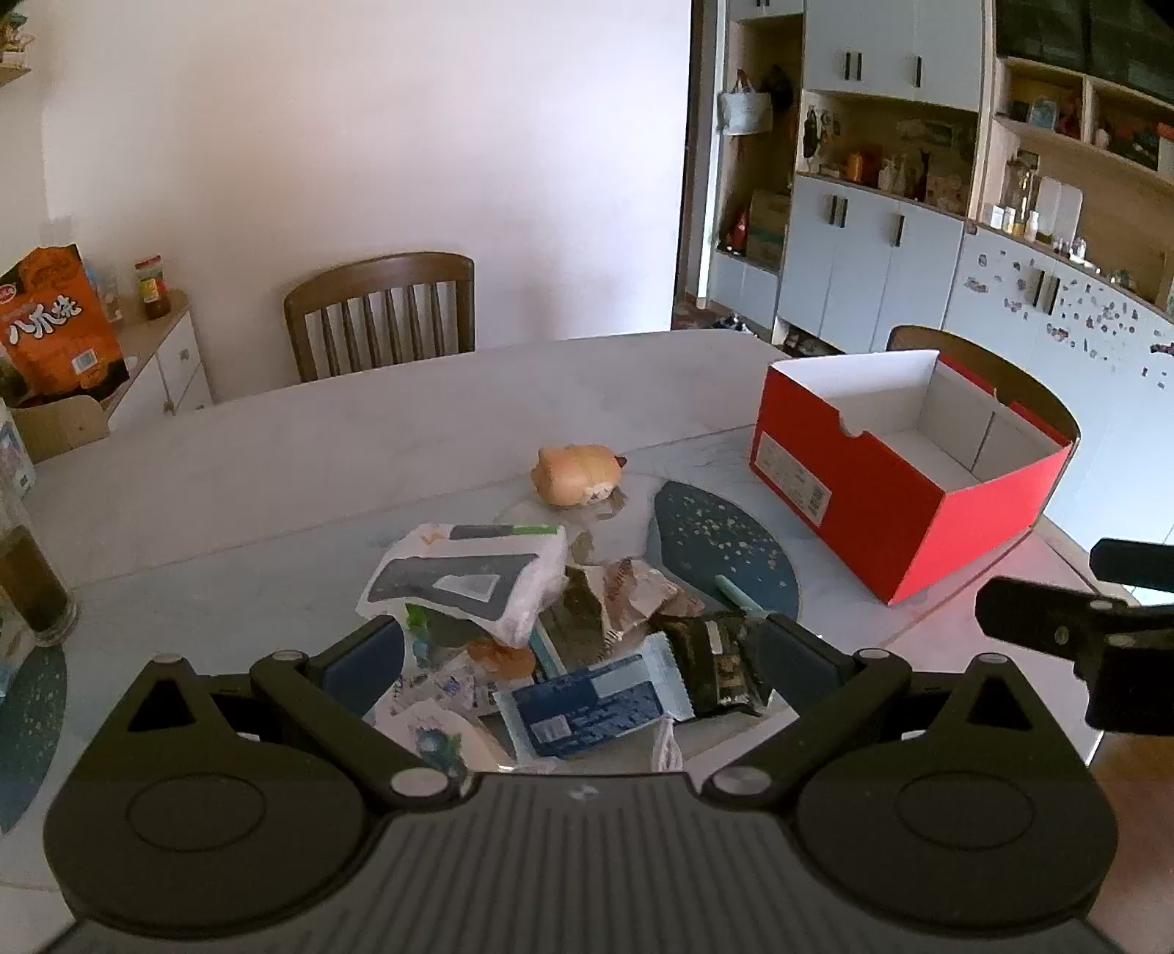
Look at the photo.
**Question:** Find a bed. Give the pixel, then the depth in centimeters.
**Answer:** I can't tell, because I don't see any bed.

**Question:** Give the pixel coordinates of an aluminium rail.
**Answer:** I don't see the aluminium rail anywhere in the frame.

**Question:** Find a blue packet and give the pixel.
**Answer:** (588, 709)

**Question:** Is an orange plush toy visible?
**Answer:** Yes

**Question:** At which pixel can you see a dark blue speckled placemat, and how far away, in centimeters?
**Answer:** (723, 546), 42.7 cm

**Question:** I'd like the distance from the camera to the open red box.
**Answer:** 33.0 cm

